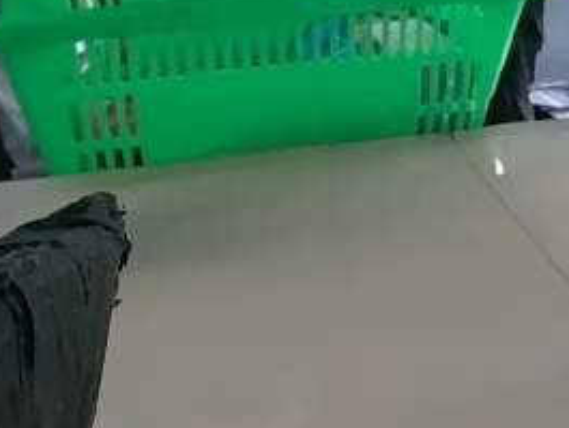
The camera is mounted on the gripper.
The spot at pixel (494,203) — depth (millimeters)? 546
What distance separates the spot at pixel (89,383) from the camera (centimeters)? 9.3
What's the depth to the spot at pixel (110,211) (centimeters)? 10.3
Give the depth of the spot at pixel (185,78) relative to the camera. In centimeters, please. 57.8
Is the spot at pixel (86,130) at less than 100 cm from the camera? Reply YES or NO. YES
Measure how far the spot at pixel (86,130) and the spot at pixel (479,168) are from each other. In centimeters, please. 27.4
